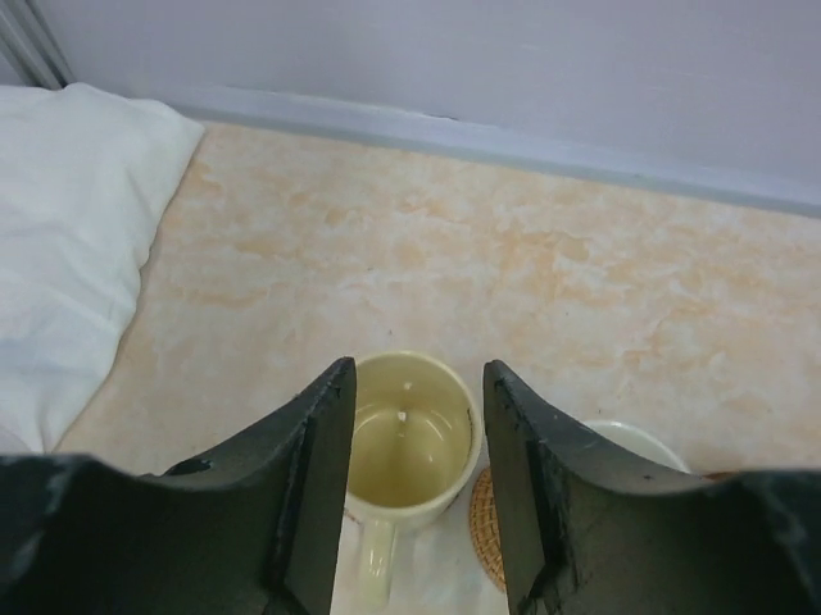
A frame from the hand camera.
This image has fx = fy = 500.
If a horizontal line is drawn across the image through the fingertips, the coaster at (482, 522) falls below it.
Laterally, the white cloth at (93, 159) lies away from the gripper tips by 10in left.
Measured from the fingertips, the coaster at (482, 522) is 8in away.
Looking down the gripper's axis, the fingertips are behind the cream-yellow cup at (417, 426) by 3in.
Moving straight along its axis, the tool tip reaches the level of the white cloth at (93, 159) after 10in.
